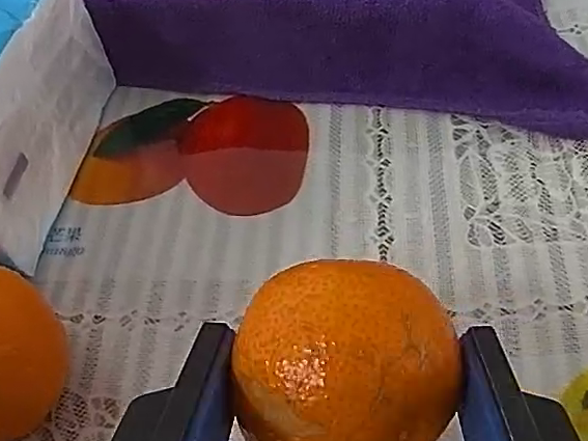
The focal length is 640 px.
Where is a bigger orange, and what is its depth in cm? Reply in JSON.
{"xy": [343, 356], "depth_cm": 9.8}
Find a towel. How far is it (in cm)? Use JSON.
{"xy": [429, 15], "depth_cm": 19.3}
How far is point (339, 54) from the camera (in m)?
0.204
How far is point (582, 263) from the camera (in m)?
0.168
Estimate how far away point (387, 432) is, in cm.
9.7
